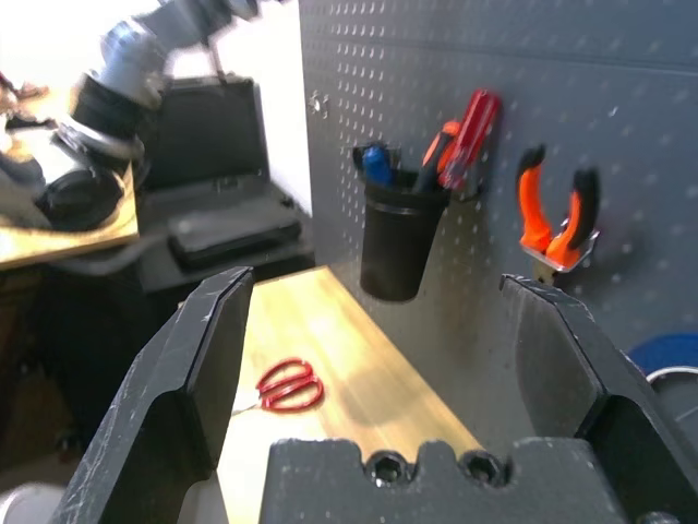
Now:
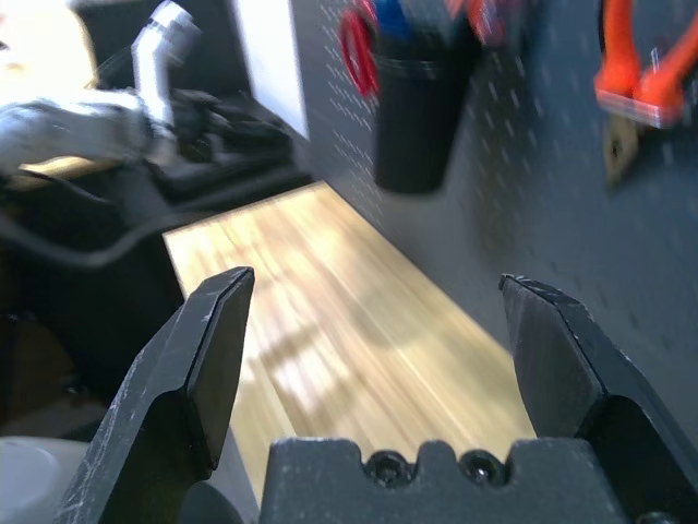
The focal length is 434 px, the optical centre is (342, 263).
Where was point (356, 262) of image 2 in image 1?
[346, 344]
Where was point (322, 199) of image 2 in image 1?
[322, 282]
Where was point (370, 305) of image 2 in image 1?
[356, 385]
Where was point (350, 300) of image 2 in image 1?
[339, 380]
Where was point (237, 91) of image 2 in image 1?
[255, 170]
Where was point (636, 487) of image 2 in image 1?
on the gripper
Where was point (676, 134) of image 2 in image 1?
[582, 279]
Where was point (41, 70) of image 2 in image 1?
hidden
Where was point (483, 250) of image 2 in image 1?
[454, 345]
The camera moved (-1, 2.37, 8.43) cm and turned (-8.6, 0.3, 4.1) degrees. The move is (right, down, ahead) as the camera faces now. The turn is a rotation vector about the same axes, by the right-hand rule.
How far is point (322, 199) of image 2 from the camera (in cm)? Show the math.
Same point in image 1: (322, 282)
Lens distortion: small
With the camera's turn undone = (322, 282) rotated by (8.6, -0.3, -4.1) degrees = (319, 218)
Disparity in y = 218 - 199 = 19 px
Pixels from centre = 218 - 263 = -45 px
Depth = (focal length * move down - pixels from centre * move ahead) / disparity = (434 * 2.37 - (-45) * 8.43) / 19 = (1028.58 - (-379.35)) / 19 = 1407.93 / 19 = 74.1 cm
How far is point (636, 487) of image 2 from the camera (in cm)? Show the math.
Same point in image 1: it moves with the camera, so can't triangulate
Estimated depth: about 7.3 cm
